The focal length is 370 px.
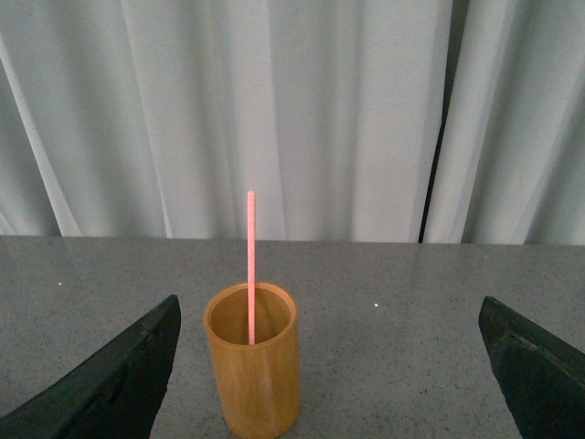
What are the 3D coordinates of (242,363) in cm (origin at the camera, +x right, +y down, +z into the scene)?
(-4.0, 11.1, 28.9)

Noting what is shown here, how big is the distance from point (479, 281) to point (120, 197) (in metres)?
0.626

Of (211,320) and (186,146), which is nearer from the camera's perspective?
(211,320)

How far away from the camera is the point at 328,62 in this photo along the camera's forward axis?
51.3 cm

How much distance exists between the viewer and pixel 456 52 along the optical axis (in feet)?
1.695

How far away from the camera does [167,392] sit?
1.287ft

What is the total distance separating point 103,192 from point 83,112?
0.140 metres

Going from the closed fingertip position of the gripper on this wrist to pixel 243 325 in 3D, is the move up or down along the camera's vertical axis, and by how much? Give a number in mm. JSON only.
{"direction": "down", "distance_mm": 77}

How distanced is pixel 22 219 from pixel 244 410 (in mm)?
617

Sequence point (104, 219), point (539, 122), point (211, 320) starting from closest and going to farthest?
1. point (211, 320)
2. point (539, 122)
3. point (104, 219)

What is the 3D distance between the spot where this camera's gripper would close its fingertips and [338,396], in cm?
32.8

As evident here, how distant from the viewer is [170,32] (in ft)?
1.599

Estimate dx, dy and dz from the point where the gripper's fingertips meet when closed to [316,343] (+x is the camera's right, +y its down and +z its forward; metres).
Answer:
(0.021, 0.125, 0.348)

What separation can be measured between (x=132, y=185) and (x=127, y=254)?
0.419 ft

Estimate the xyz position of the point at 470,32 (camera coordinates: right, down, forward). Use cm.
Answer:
(23.8, -25.7, 48.4)

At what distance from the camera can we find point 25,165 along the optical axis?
63.9 cm

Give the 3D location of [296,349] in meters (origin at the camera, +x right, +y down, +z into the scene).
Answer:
(0.003, 0.111, 0.320)

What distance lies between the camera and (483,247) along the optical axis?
2.037ft

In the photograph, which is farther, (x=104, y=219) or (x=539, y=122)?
(x=104, y=219)

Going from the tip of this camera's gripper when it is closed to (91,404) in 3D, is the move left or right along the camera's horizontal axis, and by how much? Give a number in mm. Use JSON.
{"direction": "left", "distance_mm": 43}

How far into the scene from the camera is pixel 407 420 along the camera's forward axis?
359 millimetres

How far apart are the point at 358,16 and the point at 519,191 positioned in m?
0.376

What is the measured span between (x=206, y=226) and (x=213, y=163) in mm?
120

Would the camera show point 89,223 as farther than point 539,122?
Yes

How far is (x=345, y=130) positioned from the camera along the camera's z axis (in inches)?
22.29

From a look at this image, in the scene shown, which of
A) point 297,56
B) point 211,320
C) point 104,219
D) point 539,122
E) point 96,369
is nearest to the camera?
point 96,369

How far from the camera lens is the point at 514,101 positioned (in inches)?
21.29
